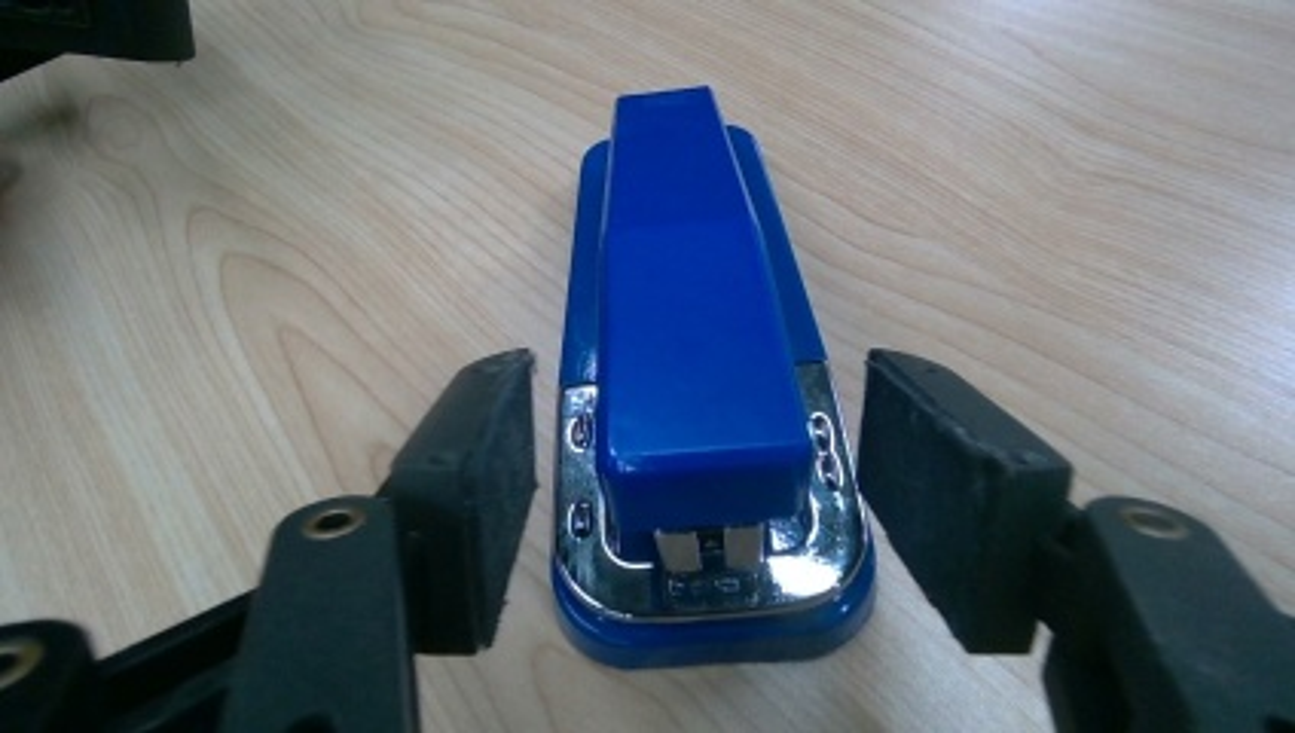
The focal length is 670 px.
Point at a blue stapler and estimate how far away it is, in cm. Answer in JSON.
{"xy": [716, 557], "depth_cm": 10.0}
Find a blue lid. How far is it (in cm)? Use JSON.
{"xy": [704, 438], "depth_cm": 7.4}
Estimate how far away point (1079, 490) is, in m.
0.126
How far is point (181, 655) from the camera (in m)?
0.060
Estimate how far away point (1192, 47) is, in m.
0.198
